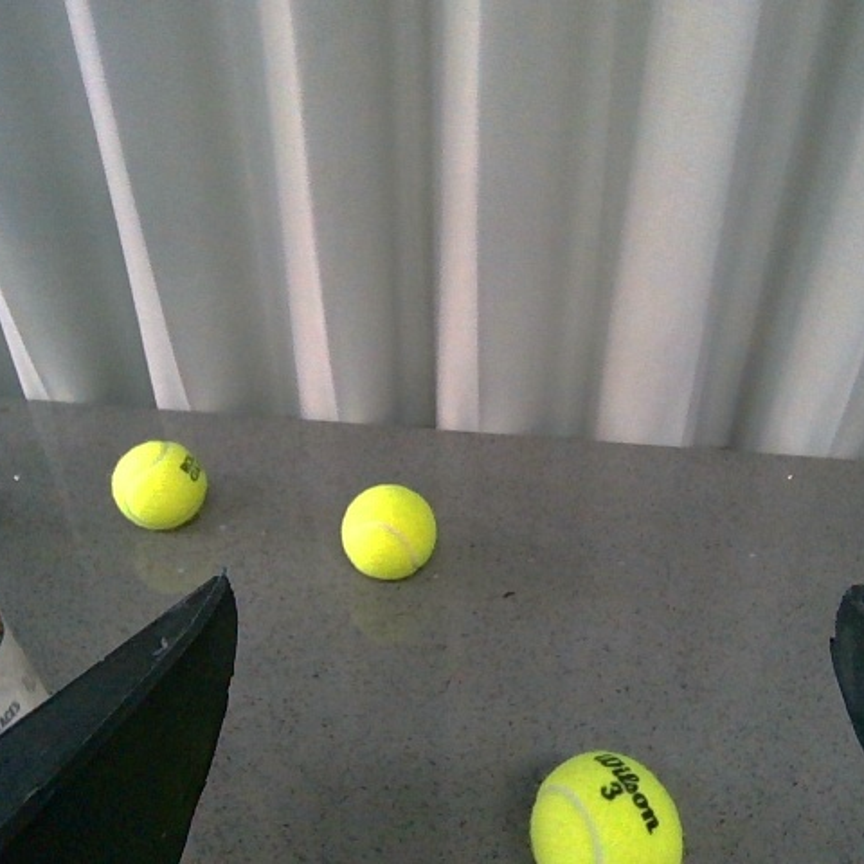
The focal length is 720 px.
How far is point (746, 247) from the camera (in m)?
0.618
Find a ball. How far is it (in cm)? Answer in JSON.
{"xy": [602, 809], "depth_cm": 30.1}
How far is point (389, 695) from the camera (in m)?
0.431
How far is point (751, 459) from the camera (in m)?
0.675
